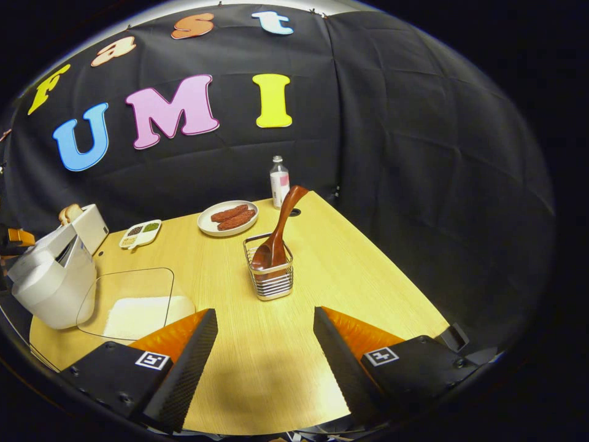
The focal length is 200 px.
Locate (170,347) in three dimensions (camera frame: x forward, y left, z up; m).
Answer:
(0.067, 0.062, -0.076)

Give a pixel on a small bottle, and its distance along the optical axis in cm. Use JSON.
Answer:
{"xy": [279, 181], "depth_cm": 64.3}

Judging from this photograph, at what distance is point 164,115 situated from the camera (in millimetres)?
529

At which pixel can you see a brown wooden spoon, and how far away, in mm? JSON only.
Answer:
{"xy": [277, 230], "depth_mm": 339}

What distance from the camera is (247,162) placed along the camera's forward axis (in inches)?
31.60

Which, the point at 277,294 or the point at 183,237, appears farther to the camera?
the point at 183,237

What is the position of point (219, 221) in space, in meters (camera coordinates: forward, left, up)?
(0.627, 0.249, -0.003)

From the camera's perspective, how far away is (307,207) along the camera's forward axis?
0.706 meters

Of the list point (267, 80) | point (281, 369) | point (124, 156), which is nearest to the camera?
point (281, 369)

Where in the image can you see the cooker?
[53, 277]

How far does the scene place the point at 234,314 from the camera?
0.322 meters

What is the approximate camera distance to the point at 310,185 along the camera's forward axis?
1016 mm

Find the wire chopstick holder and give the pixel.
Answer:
(271,277)

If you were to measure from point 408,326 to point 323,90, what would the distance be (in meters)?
1.080

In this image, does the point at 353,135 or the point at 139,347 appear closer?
the point at 139,347

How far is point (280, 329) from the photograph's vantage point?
297 millimetres

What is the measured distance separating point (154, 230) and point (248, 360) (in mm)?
594

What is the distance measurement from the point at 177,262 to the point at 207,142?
1.782 feet

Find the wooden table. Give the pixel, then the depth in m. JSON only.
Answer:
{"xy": [361, 277], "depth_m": 0.404}

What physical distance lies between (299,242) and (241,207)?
0.286 meters

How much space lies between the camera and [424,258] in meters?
0.732

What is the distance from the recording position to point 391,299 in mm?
340
